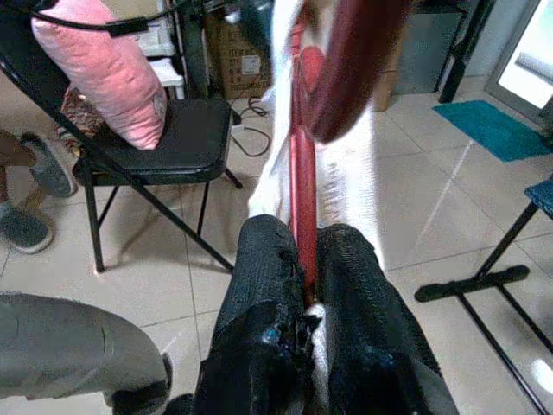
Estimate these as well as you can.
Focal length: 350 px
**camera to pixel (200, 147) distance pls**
Looks like 92.9 centimeters.

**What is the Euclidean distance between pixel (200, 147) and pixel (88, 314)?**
My estimate is 62.5 centimeters.

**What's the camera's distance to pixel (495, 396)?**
About 84.6 centimeters from the camera.

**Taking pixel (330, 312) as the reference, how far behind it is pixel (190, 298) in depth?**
Pixel (190, 298) is farther by 95.6 centimeters.

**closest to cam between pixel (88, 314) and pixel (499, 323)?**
Pretty sure it's pixel (88, 314).

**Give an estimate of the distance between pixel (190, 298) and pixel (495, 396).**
roughly 82.8 centimeters

